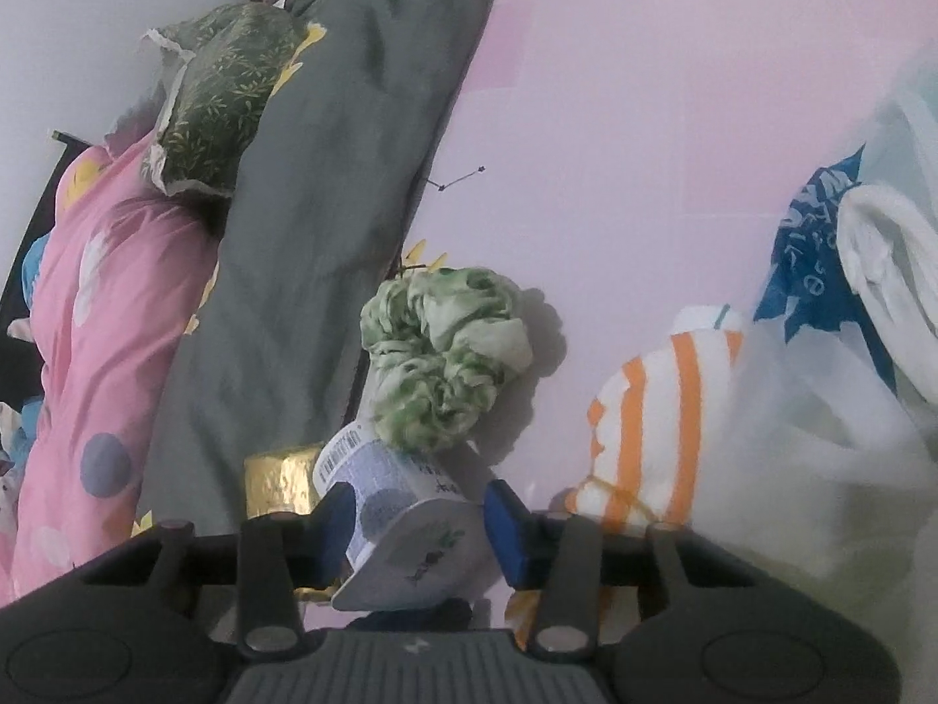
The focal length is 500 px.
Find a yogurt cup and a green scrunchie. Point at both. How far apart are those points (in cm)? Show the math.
Yogurt cup: pixel (402, 504), depth ≈ 14.4 cm
Green scrunchie: pixel (443, 365), depth ≈ 19.1 cm
Difference across the image ≈ 4.5 cm
Depth difference = 19.1 - 14.4 = 4.7 cm
Distance = √(difference across the image² + depth difference²) = √(4.5² + 4.7²) = 6.5 cm
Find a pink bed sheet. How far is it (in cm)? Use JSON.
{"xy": [608, 140], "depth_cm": 20.1}
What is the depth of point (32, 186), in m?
1.559
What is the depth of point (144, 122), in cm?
61.8
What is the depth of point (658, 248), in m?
0.173
